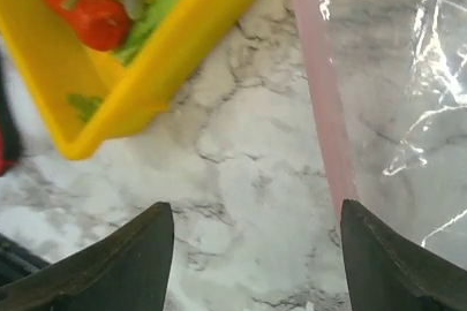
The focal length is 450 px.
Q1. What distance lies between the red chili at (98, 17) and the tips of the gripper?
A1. Roughly 21.9 cm

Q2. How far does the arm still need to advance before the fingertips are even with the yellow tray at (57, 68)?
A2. Roughly 19.4 cm

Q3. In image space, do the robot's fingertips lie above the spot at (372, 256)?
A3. Yes

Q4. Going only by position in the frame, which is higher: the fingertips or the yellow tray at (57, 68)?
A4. The yellow tray at (57, 68)

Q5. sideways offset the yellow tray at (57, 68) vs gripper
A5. 16.0 cm left

